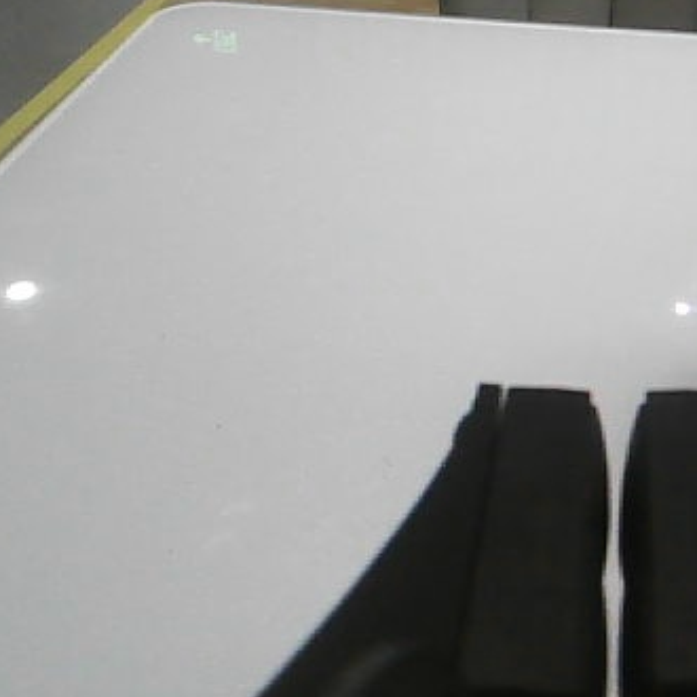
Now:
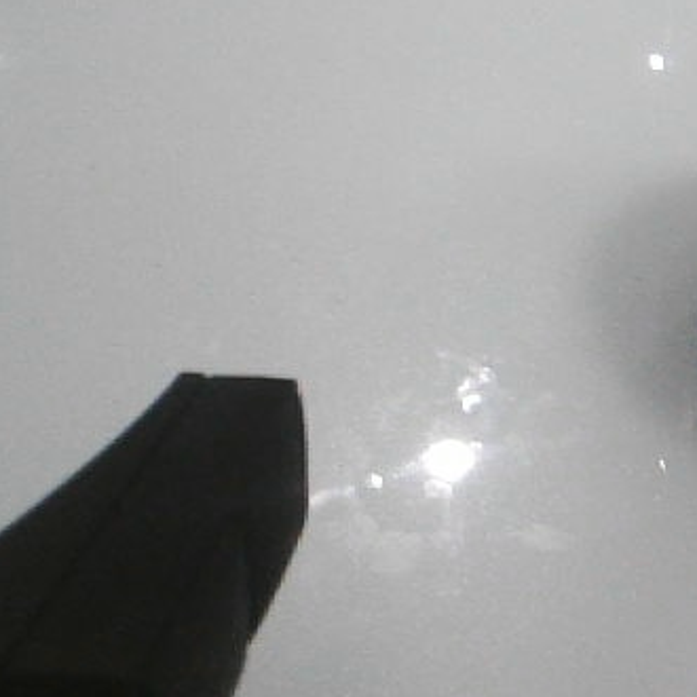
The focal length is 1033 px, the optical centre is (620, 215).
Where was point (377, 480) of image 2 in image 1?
hidden
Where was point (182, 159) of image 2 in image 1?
[246, 333]
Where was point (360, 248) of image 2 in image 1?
[410, 416]
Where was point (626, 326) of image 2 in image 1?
hidden
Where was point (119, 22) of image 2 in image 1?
[196, 213]
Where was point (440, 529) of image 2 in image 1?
hidden
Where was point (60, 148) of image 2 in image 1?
[132, 321]
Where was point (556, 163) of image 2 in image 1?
[600, 344]
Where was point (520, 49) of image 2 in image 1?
[566, 243]
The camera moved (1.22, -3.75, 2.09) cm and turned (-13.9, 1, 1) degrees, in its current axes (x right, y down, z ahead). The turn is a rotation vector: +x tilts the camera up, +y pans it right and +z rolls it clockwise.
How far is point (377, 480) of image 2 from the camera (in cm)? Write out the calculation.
Same point in image 1: hidden, so can't triangulate
Depth by eye ≈ 38.5 cm
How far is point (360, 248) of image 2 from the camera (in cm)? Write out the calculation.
Same point in image 1: (410, 416)
Lens distortion: small
Corrected for the turn = (410, 416) rotated by (13.9, -1, -1) degrees = (396, 167)
Disparity in y = 167 - 248 = -81 px
Pixels from centre = 167 - 215 = -48 px
Depth = (focal length · move down - pixels from centre · move ahead) / disparity = (1033 · (-3.75) - (-48) · 2.09) / (-81) = (-3873.75 - (-100.32)) / (-81) = -3773.43 / (-81) = 46.6 cm
